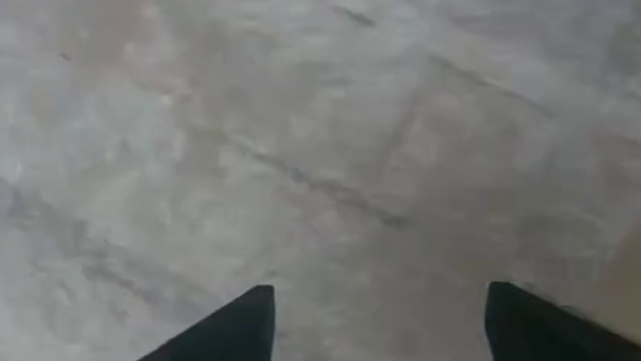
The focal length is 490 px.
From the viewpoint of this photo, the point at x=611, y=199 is 11 cm away.
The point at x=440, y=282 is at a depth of 12 cm.
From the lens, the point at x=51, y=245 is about 15 cm away.
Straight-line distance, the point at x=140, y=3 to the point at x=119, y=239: 7 cm.
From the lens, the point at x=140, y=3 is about 13 cm away.
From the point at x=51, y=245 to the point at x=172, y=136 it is 5 cm.
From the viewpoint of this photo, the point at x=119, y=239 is 14 cm away.
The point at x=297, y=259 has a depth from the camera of 13 cm.
